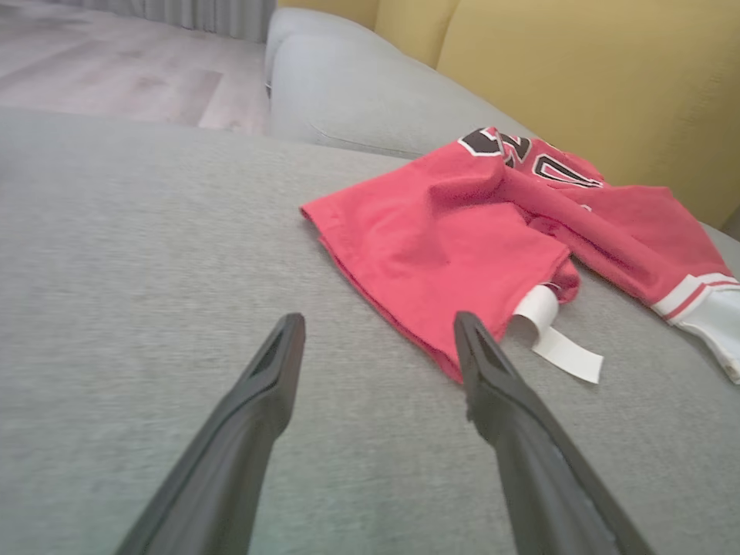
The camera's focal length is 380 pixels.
camera to the spot at (311, 155) distance pls About 34.1 cm.
What's the depth to the yellow cushion located at (624, 84)? About 71.6 cm.
Is the white label located at (559, 338) or the spot at (282, 31) the nearer one? The white label located at (559, 338).
Would the spot at (385, 237) be farther from the viewpoint than the spot at (417, 453)? Yes.
Which is at a greater distance from the camera, the spot at (10, 42) or the spot at (515, 286)? The spot at (10, 42).
Range to the spot at (394, 232)? About 22.6 cm.
how far is it the spot at (282, 31) to the white label located at (559, 338) About 174.0 cm.
